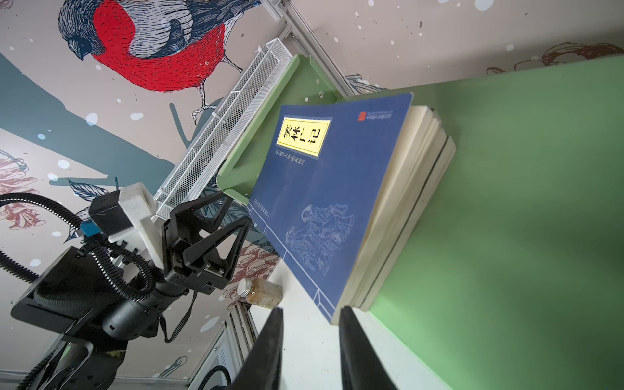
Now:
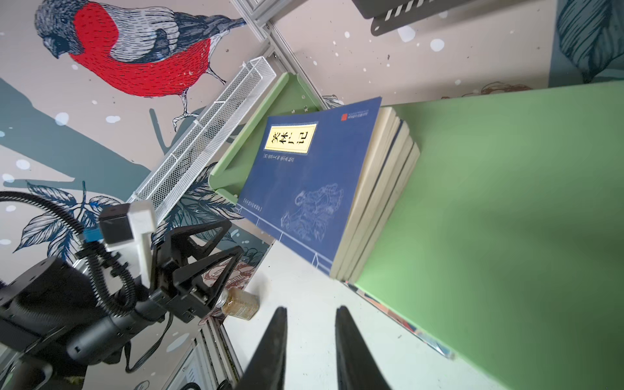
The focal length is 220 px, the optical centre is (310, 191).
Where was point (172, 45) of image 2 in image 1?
[186, 35]
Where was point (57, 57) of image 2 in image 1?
[81, 58]
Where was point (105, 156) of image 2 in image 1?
[133, 152]
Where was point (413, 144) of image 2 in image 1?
[447, 140]
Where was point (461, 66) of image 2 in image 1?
[516, 27]
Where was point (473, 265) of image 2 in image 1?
[530, 314]
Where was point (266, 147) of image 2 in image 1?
[278, 142]
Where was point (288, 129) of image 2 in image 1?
[300, 123]
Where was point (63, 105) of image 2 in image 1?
[91, 105]
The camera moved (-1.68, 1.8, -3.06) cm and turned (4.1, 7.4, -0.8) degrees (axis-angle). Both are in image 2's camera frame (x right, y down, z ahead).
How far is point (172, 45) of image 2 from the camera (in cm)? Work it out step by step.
In image 1: (186, 35)
Lens distortion: small, but non-square pixels can throw off triangulation
Depth by eye ≈ 50.8 cm
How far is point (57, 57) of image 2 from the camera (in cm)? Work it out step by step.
In image 1: (81, 58)
Lens distortion: small, but non-square pixels can throw off triangulation
Depth by eye ≈ 41.4 cm
